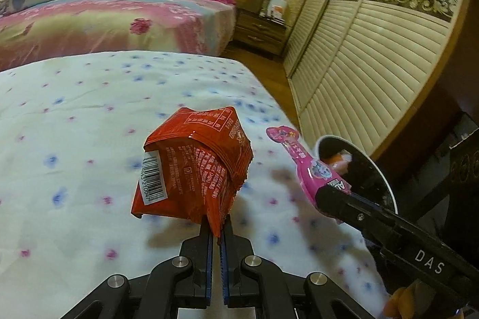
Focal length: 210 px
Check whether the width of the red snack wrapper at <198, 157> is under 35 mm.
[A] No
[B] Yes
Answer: A
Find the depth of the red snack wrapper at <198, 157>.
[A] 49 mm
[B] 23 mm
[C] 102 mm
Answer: C
